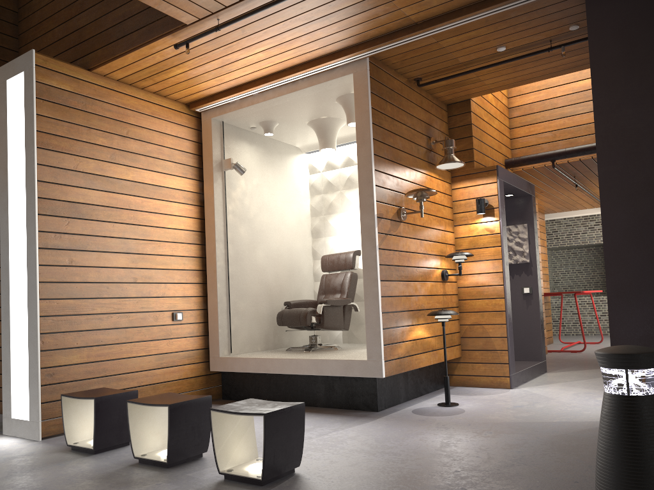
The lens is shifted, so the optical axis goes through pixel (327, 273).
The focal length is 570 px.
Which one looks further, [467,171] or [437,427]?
[467,171]

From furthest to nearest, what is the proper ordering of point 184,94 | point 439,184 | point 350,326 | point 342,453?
point 350,326, point 439,184, point 184,94, point 342,453

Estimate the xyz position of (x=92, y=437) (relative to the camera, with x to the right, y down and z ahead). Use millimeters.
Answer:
(-1720, 1204, 4147)

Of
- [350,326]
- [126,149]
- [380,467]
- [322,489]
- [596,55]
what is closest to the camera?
[322,489]

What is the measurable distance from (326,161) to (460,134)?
172 cm

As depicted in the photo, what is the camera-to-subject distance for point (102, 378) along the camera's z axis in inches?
189

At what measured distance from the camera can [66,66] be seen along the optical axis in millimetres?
4732

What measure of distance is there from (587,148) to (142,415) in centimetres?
547

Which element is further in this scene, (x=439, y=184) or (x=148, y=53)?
(x=439, y=184)

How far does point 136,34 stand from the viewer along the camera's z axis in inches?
179

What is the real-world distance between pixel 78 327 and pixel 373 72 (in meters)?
3.28

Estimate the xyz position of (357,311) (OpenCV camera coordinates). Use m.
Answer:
(0.33, 0.42, 6.14)

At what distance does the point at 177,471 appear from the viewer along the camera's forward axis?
3347mm

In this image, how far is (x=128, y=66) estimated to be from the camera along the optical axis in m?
4.85

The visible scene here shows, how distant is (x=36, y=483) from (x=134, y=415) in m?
0.65

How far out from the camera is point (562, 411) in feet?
15.0

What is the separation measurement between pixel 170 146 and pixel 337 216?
222 cm

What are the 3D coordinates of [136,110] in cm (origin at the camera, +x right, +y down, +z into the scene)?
(-178, -153, 529)

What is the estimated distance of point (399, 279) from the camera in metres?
4.99

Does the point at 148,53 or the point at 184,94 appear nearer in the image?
the point at 148,53

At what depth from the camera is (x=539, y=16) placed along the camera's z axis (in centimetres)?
431

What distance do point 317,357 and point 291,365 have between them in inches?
9.7

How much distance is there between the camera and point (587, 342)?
10.4 metres
